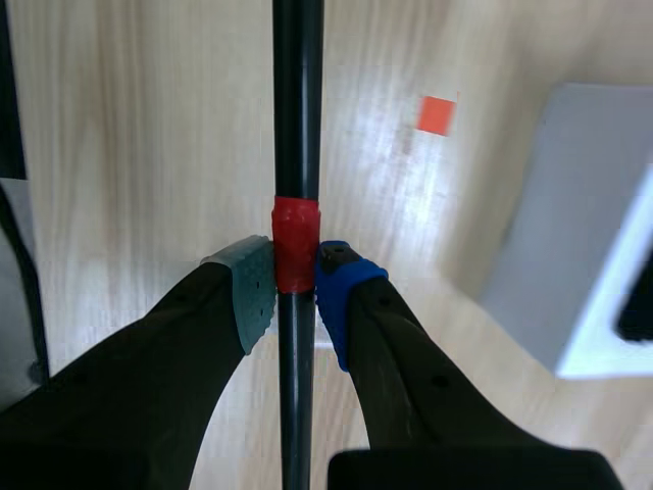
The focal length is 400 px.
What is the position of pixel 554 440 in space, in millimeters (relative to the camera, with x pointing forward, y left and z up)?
(379, -213, -190)

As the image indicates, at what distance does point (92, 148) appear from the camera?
19.6 cm

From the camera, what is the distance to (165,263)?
0.227 meters

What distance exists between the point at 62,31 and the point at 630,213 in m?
0.275

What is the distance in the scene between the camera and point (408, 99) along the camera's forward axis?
0.725 ft

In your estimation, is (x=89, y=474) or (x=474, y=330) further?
(x=474, y=330)

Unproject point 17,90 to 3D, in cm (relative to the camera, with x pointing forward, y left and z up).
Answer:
(18.0, 14.4, 7.0)

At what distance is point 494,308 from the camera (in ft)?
0.902

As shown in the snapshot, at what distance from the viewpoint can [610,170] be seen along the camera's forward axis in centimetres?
19.8

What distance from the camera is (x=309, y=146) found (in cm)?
9.6

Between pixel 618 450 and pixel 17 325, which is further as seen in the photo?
pixel 618 450

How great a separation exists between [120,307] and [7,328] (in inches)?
2.42

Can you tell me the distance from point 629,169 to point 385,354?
0.609 feet

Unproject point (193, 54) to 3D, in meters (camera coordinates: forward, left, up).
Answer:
(0.190, 0.067, 0.090)

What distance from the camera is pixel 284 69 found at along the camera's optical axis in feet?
0.288

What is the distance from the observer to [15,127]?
7.25 inches

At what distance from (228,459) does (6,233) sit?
0.212 metres

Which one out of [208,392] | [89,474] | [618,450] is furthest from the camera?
[618,450]

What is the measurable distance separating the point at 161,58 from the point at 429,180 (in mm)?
158

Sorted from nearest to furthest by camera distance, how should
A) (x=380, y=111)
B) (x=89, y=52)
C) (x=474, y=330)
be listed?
(x=89, y=52)
(x=380, y=111)
(x=474, y=330)

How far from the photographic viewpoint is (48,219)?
0.668 feet

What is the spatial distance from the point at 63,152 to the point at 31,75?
0.036 meters

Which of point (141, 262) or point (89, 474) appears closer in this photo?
point (89, 474)
